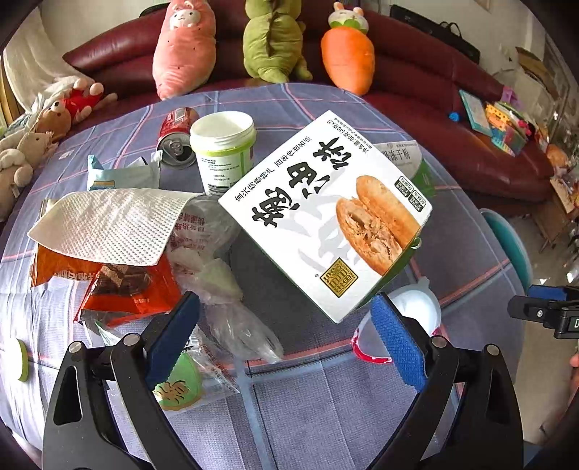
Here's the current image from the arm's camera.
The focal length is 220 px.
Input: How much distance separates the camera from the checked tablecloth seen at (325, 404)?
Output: about 120 millimeters
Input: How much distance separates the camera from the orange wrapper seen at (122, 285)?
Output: about 102 millimeters
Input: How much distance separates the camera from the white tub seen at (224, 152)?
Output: about 154 millimeters
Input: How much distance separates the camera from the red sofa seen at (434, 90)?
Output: about 812 millimeters
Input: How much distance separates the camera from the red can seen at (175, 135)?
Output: about 221 millimeters
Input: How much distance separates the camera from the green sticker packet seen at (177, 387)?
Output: about 92 millimeters
